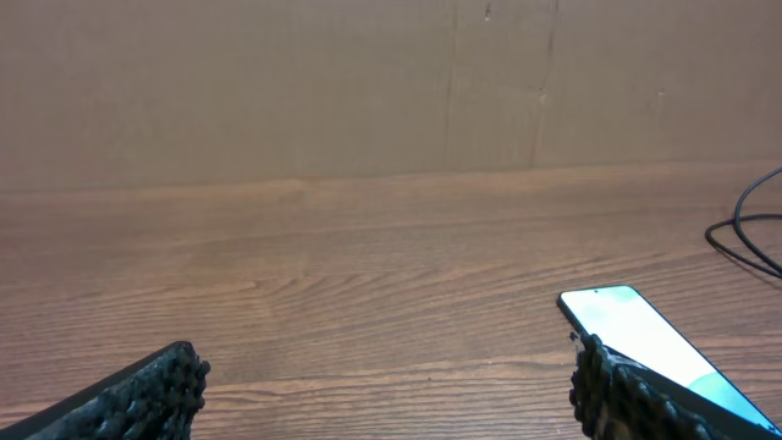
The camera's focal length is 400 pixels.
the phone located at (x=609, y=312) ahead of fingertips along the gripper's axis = 203 millimetres
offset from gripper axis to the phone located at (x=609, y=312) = right: 189 millimetres and down: 150 millimetres
